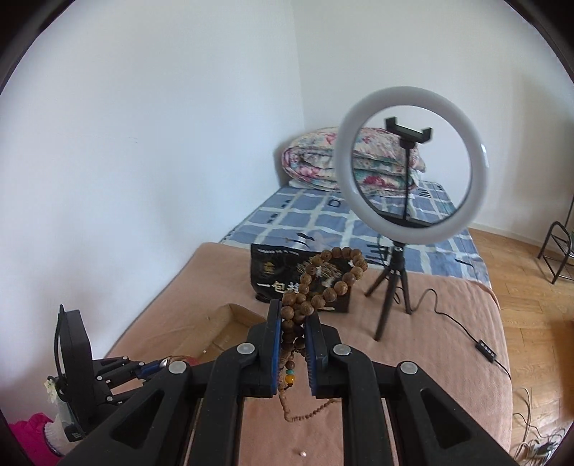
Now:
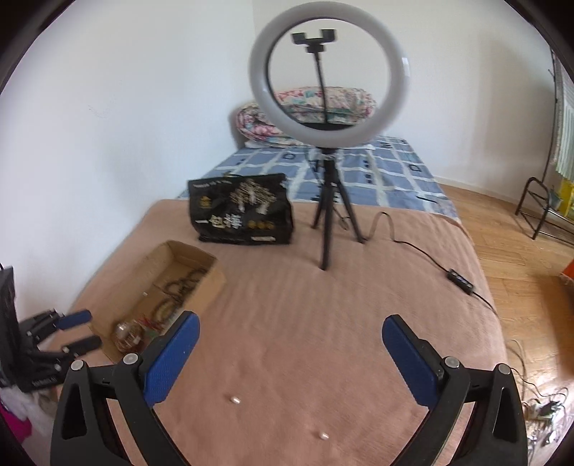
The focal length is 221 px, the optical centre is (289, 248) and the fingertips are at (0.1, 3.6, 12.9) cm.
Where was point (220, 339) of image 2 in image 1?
[288, 403]
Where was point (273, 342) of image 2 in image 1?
[334, 406]
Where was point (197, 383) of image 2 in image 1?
[267, 440]
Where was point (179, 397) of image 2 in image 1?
[250, 451]
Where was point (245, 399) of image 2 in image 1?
[311, 452]
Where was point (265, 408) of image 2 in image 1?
[327, 459]
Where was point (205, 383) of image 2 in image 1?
[274, 440]
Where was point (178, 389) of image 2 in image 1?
[249, 444]
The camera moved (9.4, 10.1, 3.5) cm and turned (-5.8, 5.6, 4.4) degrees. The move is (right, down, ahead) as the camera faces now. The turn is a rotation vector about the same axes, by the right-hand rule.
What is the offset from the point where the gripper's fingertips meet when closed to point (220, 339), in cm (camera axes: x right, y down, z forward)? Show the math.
In image 1: (288, 403)
Lens distortion: too large to triangulate
Estimated depth ~ 31.7 cm
Right of the camera ~ -10.8 cm
Down from the camera ~ 14.3 cm
From the fingertips = (right, down, depth) - fingertips = (-10.8, 14.3, 31.7) - (0.1, 3.6, 12.9) = (-10.9, 10.7, 18.8) cm
Would the fingertips close on that exact spot? no
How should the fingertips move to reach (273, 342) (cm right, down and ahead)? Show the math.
In image 1: (334, 406)
Lens distortion: too large to triangulate
Estimated depth ~ 31.0 cm
Right of the camera ~ -2.3 cm
Down from the camera ~ 14.0 cm
From the fingertips = (right, down, depth) - fingertips = (-2.3, 14.0, 31.0) - (0.1, 3.6, 12.9) = (-2.4, 10.4, 18.1) cm
Would the fingertips close on that exact spot? no
